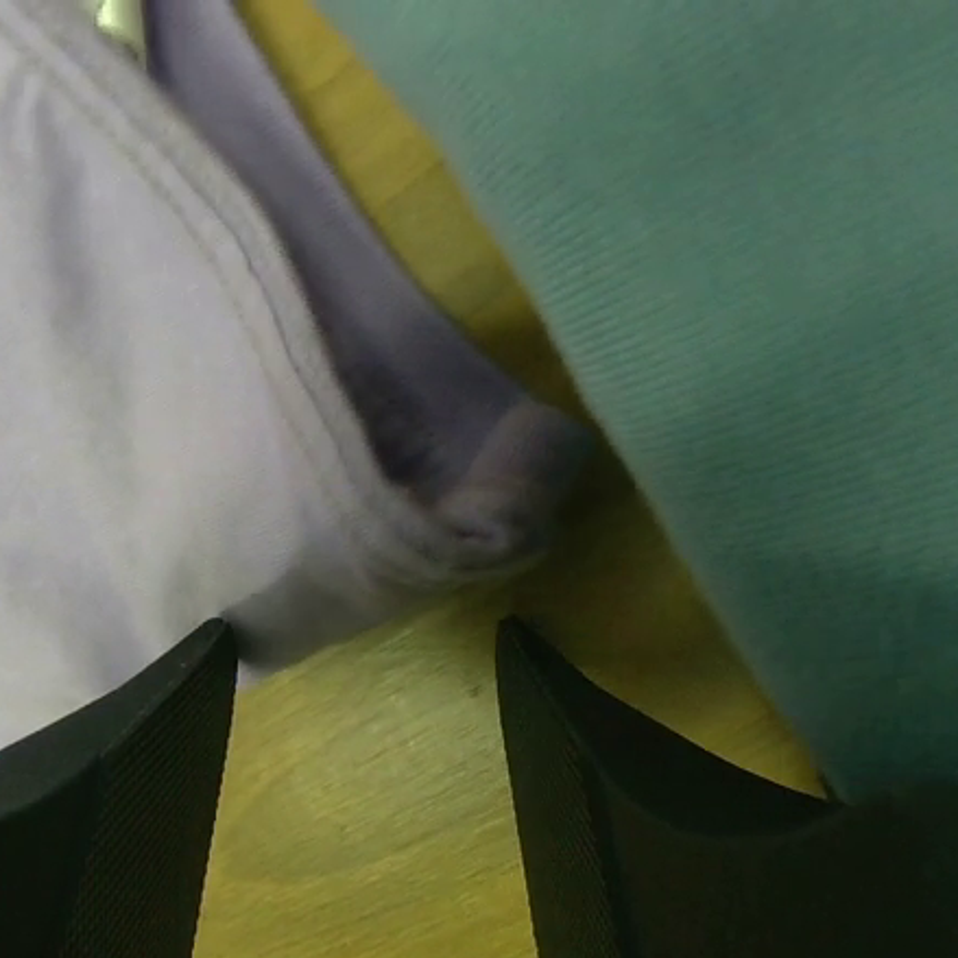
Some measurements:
fingertip-to-cloth at (x=29, y=424) distance - 3.0 inches
